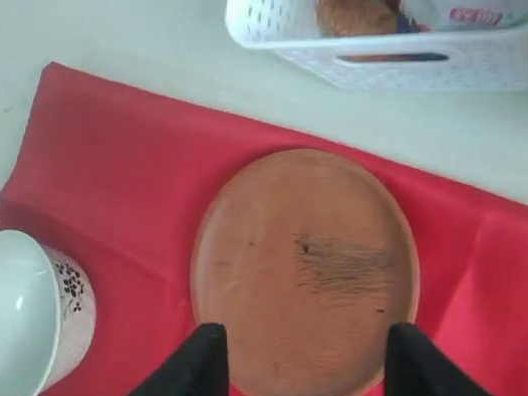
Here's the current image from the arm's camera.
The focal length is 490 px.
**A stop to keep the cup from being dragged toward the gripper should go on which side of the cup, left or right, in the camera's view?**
Right.

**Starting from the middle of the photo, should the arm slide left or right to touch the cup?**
Left.

